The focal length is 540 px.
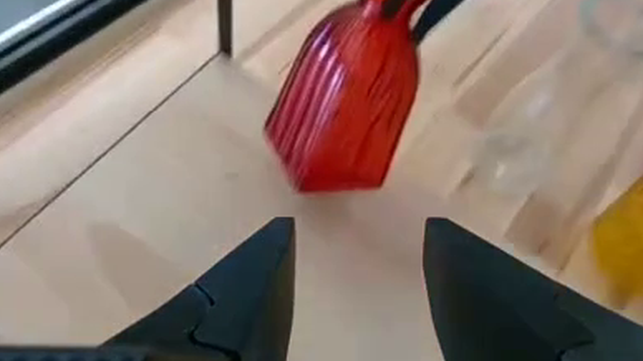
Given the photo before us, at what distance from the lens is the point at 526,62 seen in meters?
0.45

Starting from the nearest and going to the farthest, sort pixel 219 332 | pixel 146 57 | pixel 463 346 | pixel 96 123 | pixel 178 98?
pixel 219 332 < pixel 463 346 < pixel 178 98 < pixel 96 123 < pixel 146 57

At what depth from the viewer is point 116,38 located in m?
0.40

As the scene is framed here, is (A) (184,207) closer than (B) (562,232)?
Yes

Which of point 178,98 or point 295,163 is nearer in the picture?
point 295,163

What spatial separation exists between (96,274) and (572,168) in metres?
0.33

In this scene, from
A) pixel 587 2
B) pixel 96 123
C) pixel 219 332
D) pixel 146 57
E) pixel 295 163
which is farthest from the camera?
pixel 587 2

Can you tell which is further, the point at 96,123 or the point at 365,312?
the point at 96,123

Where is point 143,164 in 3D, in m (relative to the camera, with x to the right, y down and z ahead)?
(-0.100, -0.009, 0.300)

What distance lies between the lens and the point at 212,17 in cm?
41.9

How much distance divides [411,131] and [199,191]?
0.561 feet

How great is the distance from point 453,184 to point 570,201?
3.45 inches

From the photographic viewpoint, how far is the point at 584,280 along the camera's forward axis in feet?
1.18

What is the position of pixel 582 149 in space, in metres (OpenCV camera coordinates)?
(0.200, -0.024, 0.412)

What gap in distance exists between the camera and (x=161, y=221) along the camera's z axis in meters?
0.29

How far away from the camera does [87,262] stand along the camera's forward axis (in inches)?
10.60

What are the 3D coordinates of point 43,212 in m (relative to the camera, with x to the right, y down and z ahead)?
(-0.144, 0.017, 0.278)

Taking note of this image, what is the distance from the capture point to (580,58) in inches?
18.08

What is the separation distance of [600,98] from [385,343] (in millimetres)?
301

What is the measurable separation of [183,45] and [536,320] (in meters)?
0.38

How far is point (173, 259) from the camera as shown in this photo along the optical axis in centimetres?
27.7

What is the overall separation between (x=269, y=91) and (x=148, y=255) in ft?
0.41

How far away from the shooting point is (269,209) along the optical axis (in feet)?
0.98
